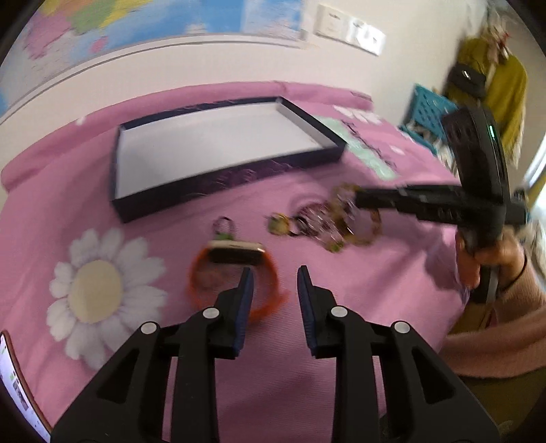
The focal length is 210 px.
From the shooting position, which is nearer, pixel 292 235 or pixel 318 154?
pixel 292 235

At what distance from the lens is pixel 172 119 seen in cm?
27.8

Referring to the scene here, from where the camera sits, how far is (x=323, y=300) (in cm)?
8.9

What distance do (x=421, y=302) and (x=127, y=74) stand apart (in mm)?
543

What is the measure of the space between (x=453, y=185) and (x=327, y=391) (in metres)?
0.230

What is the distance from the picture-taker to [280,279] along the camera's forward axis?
0.537 feet

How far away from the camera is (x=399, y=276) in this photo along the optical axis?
177mm

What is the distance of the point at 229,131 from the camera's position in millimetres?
292

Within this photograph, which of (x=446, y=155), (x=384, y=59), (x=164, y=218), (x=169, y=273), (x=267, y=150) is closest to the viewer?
(x=169, y=273)

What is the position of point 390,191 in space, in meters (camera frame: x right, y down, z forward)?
(0.108, -0.027, 0.174)

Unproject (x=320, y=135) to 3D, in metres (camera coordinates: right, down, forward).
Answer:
(0.071, -0.134, 0.308)

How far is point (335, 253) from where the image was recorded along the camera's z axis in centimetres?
18.8

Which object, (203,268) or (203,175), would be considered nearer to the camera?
(203,268)

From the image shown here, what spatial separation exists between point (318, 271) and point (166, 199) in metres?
0.154

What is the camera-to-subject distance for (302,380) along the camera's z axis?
0.372 ft

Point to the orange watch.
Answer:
(235, 273)

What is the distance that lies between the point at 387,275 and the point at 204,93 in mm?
419

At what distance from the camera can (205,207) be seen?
19.7 centimetres
